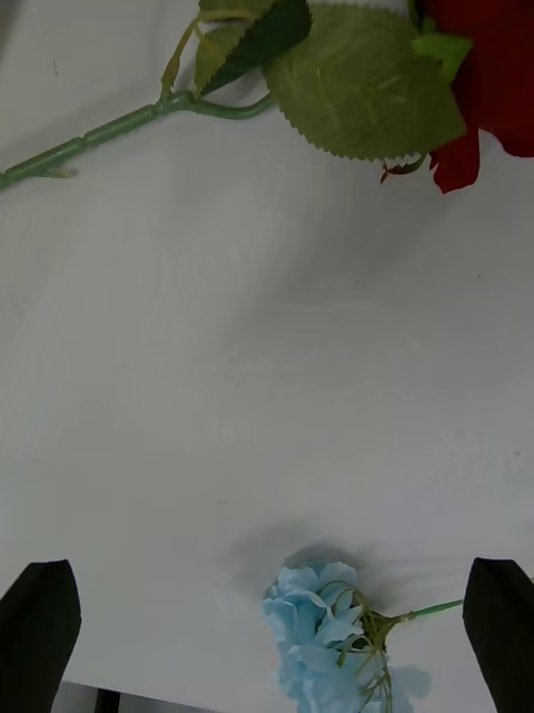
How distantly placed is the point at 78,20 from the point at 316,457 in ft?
0.784

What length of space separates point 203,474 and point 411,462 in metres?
0.136

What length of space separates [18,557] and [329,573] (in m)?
0.221

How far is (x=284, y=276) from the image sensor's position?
206 mm

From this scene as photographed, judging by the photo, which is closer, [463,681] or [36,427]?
[36,427]

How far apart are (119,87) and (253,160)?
0.181ft

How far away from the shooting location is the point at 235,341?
0.730 feet

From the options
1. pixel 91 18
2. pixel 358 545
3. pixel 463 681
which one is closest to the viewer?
pixel 91 18

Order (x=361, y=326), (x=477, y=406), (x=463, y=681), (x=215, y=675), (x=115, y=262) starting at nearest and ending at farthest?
(x=115, y=262), (x=361, y=326), (x=477, y=406), (x=215, y=675), (x=463, y=681)

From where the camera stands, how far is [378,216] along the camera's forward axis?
0.195 m

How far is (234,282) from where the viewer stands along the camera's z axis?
205mm

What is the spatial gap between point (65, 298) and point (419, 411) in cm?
20.5

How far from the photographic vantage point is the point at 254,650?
0.413 metres

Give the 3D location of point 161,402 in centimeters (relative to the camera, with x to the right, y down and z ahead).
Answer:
(-5.4, 2.4, 23.8)

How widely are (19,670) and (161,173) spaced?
0.163 m

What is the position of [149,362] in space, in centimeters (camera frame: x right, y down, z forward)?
(-5.7, 0.2, 22.3)

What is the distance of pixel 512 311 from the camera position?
0.759 feet

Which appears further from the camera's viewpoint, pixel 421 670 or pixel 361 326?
pixel 421 670

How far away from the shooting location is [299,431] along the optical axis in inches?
10.29

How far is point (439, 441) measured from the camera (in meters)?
0.281

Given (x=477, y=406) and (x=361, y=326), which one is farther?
(x=477, y=406)

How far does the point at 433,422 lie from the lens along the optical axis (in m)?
0.270

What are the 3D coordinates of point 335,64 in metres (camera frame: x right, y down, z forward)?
(0.024, -0.096, 0.141)
